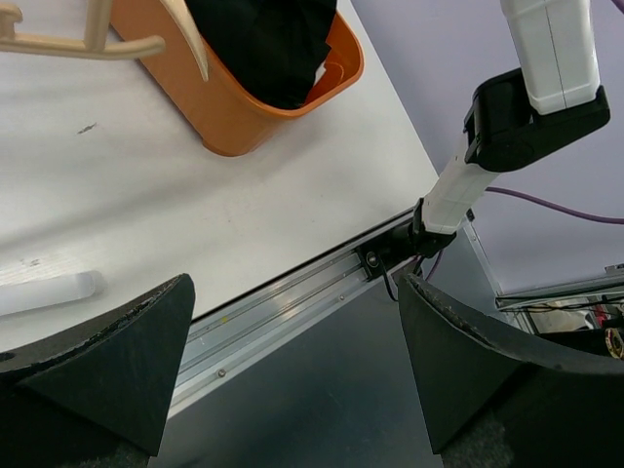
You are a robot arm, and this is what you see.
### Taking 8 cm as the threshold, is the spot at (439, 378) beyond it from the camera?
yes

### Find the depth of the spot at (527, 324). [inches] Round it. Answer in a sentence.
The spot at (527, 324) is at a depth of 39 in.

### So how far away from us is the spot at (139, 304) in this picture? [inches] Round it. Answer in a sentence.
The depth of the spot at (139, 304) is 4 in.

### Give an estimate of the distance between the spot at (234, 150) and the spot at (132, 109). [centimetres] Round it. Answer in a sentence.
The spot at (234, 150) and the spot at (132, 109) sit about 15 cm from each other.

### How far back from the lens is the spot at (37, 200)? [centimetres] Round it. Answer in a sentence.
The spot at (37, 200) has a depth from the camera of 45 cm.

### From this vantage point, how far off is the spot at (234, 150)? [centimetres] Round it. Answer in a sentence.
The z-distance from the camera to the spot at (234, 150) is 59 cm.

